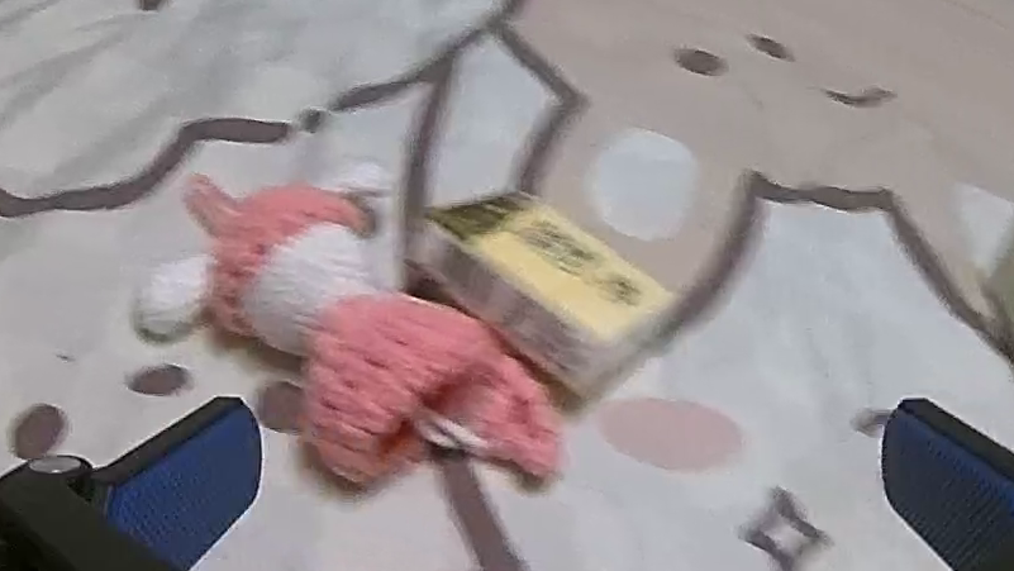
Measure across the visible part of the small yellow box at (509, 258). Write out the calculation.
Real span ≈ 7.8 cm
Edges: (438, 205), (634, 351)
Span in the image = sqrt((634 - 438)^2 + (351 - 205)^2) = 244 px
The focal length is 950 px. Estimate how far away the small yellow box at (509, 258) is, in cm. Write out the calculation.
Distance = focal length * real span / span in the image = 950 * 7.8 / 244 = 30.4 cm
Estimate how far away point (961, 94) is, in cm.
46.7
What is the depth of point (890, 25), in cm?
50.4
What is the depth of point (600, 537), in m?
0.266
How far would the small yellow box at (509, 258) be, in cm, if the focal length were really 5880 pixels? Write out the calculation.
Distance = focal length * real span / span in the image = 5880 * 7.8 / 244 = 188.0 cm
